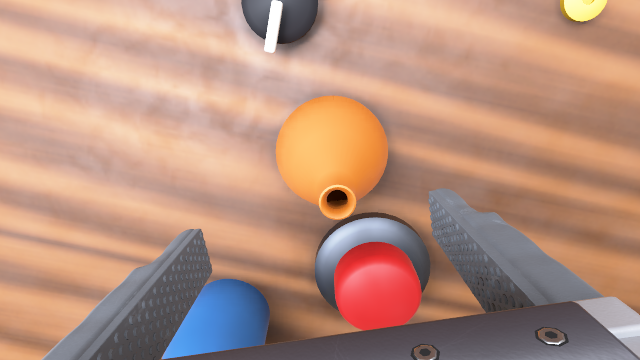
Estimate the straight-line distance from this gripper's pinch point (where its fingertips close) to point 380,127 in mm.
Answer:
140

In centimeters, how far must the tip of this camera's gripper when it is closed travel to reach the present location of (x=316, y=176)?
4.8

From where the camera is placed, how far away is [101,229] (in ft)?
1.116

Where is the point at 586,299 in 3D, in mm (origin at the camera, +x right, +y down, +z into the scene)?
(59, 26, 83)

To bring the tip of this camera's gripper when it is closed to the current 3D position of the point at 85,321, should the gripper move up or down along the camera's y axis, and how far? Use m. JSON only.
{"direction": "down", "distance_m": 0.018}

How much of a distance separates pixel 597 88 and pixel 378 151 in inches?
7.45

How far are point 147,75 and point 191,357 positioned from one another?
27.9 cm

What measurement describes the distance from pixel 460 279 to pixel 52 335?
404 mm

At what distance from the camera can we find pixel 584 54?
294 millimetres

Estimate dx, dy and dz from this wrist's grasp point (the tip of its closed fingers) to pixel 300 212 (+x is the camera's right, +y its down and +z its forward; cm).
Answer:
(-1.6, 0.3, 15.0)

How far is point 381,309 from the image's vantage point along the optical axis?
295 millimetres

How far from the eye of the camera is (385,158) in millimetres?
298

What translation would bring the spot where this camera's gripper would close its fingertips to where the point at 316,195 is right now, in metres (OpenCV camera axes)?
(-0.001, -0.016, 0.040)

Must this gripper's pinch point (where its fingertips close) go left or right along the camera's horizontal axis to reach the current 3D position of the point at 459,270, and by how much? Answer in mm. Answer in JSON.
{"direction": "right", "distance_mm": 55}

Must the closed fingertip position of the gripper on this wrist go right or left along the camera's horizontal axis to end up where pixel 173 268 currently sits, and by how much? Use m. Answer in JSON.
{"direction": "left", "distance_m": 0.056}

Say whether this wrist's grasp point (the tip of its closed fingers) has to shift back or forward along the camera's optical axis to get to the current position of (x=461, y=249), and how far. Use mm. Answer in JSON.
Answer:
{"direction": "back", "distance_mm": 47}

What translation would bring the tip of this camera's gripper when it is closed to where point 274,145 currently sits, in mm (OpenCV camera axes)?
(-37, -55, 132)

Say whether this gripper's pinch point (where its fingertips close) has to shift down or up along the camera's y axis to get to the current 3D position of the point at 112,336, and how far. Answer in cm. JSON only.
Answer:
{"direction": "down", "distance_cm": 1.9}

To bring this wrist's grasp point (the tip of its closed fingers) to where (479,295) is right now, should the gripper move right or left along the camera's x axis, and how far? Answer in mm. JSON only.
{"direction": "right", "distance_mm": 55}

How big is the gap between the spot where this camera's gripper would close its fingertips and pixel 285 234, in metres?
0.162
